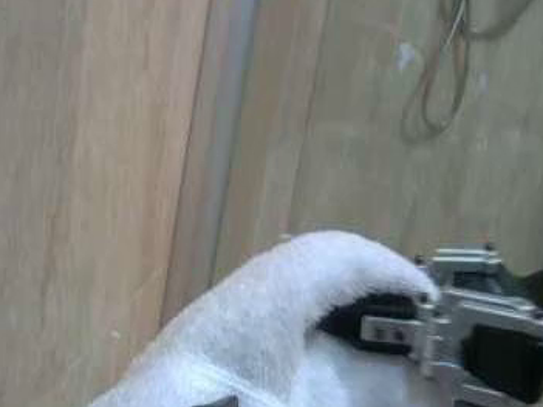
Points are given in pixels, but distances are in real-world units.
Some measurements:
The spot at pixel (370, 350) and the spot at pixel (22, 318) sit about 19.4 cm from each other.
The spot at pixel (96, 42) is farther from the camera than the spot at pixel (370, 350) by 5.4 cm.
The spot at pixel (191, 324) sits 22.8 cm from the camera.
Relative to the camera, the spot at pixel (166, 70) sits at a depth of 43.5 cm.
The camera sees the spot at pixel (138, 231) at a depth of 43.9 cm.
